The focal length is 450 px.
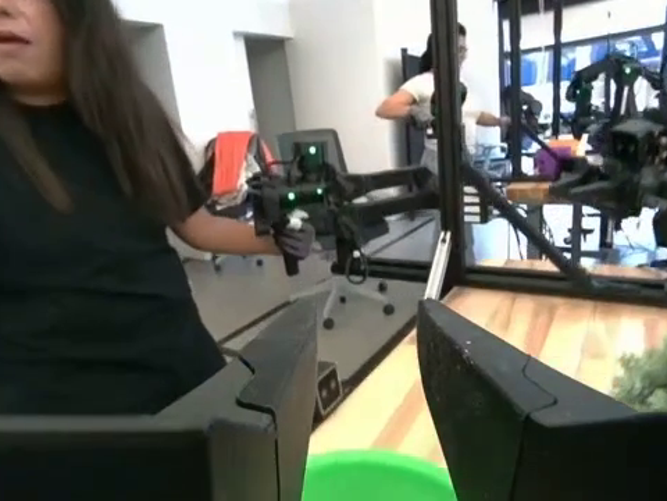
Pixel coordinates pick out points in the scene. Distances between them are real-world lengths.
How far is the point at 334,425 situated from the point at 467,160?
0.53 m

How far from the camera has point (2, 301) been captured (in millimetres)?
576

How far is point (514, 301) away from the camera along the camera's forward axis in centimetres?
75.9

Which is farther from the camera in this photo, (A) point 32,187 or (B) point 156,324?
(B) point 156,324

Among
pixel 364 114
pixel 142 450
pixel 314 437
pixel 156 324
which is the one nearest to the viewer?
pixel 142 450

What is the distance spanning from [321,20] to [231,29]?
87.1 cm

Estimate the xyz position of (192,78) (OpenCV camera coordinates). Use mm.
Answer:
(-1246, -1519, 3995)

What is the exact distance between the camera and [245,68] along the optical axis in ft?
14.20

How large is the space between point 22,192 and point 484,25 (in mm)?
2682

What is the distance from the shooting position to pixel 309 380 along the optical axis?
85mm

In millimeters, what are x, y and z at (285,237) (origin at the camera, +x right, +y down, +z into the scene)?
(-96, -27, 913)

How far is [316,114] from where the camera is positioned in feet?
15.07

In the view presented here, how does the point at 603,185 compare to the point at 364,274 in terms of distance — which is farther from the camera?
the point at 364,274

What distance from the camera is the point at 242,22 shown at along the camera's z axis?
4269mm

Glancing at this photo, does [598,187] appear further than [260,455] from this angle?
Yes

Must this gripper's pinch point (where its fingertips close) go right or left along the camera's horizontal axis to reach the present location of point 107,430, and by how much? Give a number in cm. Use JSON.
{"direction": "left", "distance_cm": 2.9}

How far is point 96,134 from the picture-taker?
2.091 ft

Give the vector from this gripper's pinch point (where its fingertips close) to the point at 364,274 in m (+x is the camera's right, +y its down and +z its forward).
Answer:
(0.059, 0.036, 0.908)

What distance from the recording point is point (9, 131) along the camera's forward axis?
1.883 feet

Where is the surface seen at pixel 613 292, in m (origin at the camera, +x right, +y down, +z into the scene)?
(0.455, 0.069, 0.727)

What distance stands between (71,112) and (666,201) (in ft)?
2.60

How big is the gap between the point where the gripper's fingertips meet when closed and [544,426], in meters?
0.06

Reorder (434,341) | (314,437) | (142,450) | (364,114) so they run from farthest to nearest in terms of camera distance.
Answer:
(364,114) → (314,437) → (434,341) → (142,450)

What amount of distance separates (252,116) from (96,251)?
4.19m

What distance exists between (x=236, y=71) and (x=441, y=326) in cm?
461.1

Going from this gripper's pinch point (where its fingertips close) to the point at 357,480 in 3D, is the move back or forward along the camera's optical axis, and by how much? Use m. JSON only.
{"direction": "forward", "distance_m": 0.161}

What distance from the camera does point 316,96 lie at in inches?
179.16
